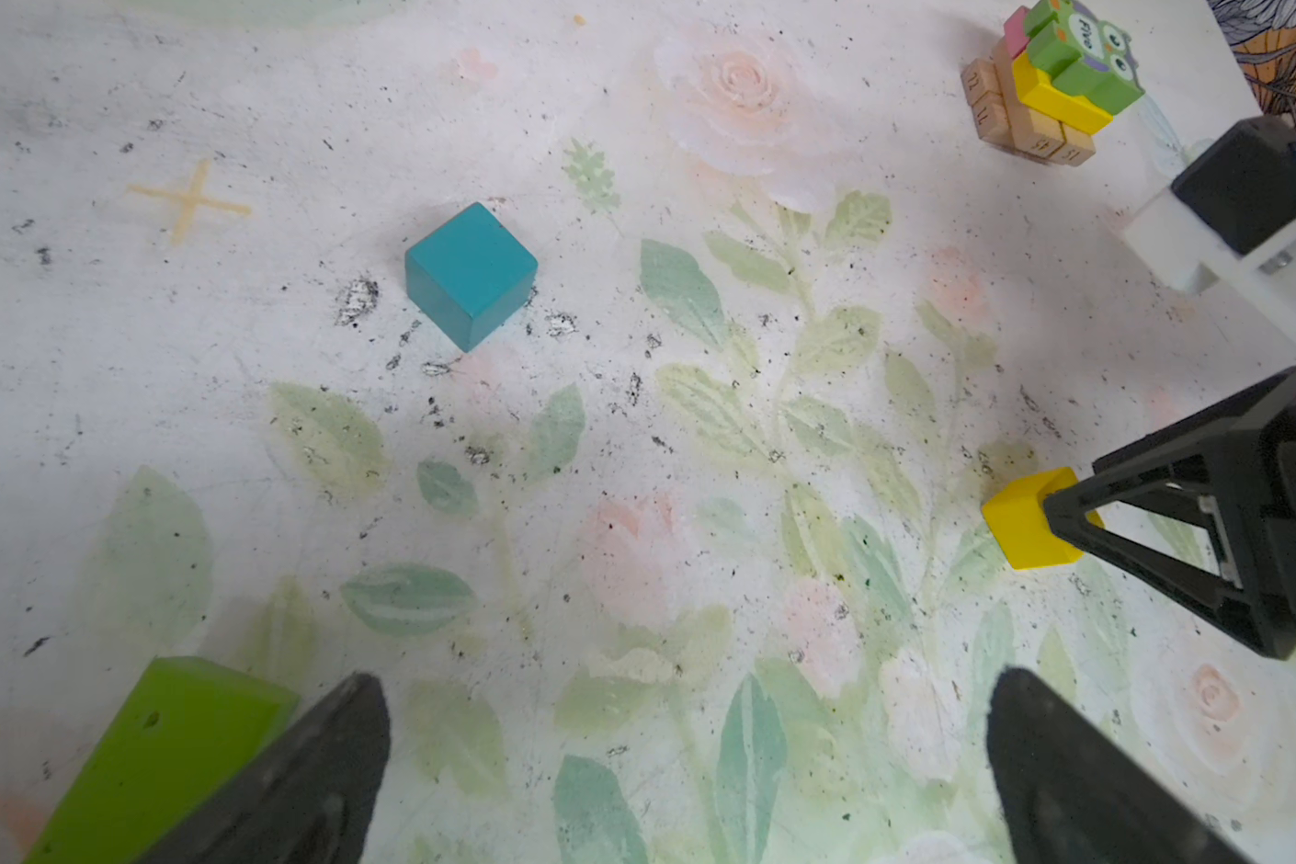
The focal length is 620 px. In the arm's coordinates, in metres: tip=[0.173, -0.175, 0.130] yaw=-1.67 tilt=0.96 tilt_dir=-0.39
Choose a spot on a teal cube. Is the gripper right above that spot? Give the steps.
Teal cube: at (471, 269)
Spot straight below the gripper: (541, 693)
Error right in the picture ≈ -0.039 m
Error up in the picture ≈ 0.118 m
Picture right, in the arm's axes = (cos(yaw), sin(yaw)) = (cos(-1.67), sin(-1.67)) = (-0.099, -0.995)
Picture up, in the arm's axes = (-sin(yaw), cos(yaw)) = (0.995, -0.099)
Move = error right · picture right + error up · picture up = -0.039 · (-0.099, -0.995) + 0.118 · (0.995, -0.099) = (0.121, 0.027) m
Goal = tip + move = (0.173, -0.175) + (0.121, 0.027) = (0.294, -0.148) m
Distance to move = √(0.121² + 0.027²) = 0.124 m
Lined up (within 0.02 m)? 0.124 ≥ 0.02, so no
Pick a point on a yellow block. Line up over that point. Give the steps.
Yellow block: at (1036, 89)
Spot straight below the gripper: (541, 693)
Error right in the picture ≈ 0.248 m
Error up in the picture ≈ 0.289 m
Picture right, in the arm's axes = (cos(yaw), sin(yaw)) = (cos(-1.67), sin(-1.67)) = (-0.099, -0.995)
Picture up, in the arm's axes = (-sin(yaw), cos(yaw)) = (0.995, -0.099)
Move = error right · picture right + error up · picture up = 0.248 · (-0.099, -0.995) + 0.289 · (0.995, -0.099) = (0.263, -0.275) m
Goal = tip + move = (0.173, -0.175) + (0.263, -0.275) = (0.436, -0.450) m
Distance to move = √(0.263² + (-0.275)²) = 0.381 m
Lined up already (within 0.02 m)? 0.381 ≥ 0.02, so no
